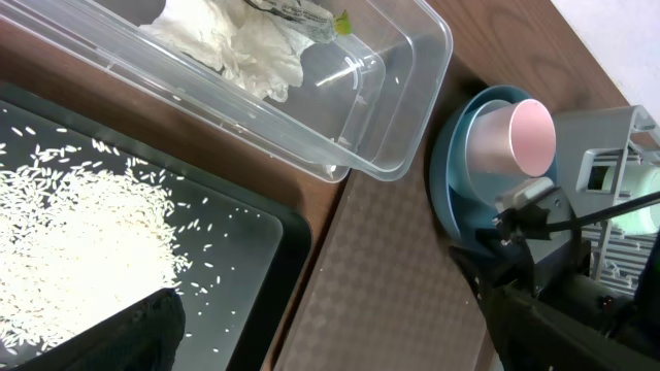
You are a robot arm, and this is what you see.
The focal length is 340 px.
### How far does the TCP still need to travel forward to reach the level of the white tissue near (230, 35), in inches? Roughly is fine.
Approximately 7 inches.

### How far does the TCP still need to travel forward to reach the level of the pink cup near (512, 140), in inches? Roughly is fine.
Approximately 9 inches.

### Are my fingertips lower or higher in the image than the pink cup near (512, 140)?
Lower.

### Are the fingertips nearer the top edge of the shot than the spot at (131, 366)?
Yes.

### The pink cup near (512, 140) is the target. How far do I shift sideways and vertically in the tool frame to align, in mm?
Right 171 millimetres, then down 28 millimetres.

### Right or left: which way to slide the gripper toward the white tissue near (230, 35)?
Left.

